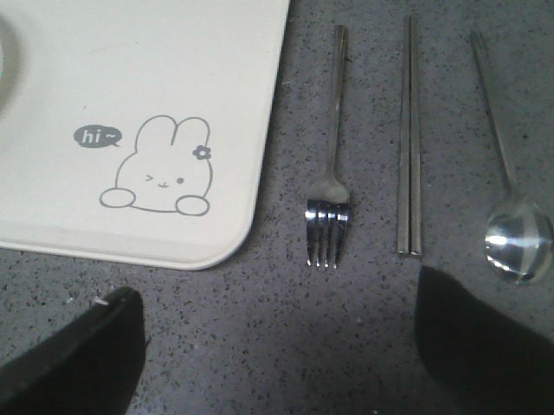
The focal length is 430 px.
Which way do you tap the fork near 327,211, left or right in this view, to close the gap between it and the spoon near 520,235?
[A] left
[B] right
B
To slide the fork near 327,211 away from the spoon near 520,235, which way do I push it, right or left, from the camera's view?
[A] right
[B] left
B
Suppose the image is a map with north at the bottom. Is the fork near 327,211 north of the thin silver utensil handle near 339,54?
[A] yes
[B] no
A
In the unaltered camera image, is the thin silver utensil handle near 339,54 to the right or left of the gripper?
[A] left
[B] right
B
